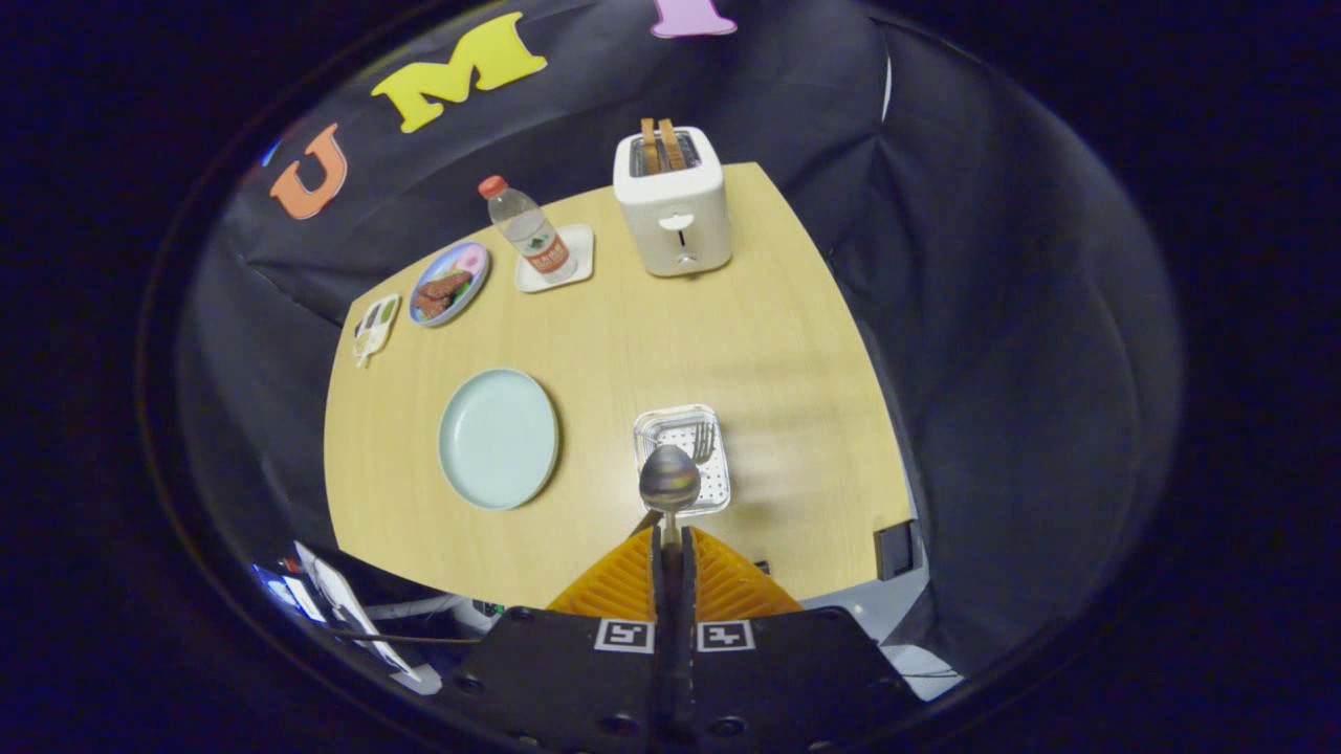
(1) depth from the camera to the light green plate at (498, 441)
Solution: Roughly 40.1 centimetres.
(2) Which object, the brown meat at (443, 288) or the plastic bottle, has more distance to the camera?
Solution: The brown meat.
